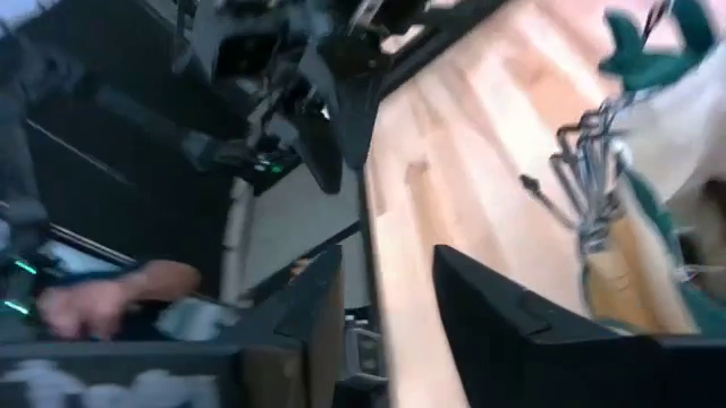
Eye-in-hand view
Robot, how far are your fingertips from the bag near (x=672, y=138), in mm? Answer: Distance from the fingertips to the bag near (x=672, y=138): 169 mm.
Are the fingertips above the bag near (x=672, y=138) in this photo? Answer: No.
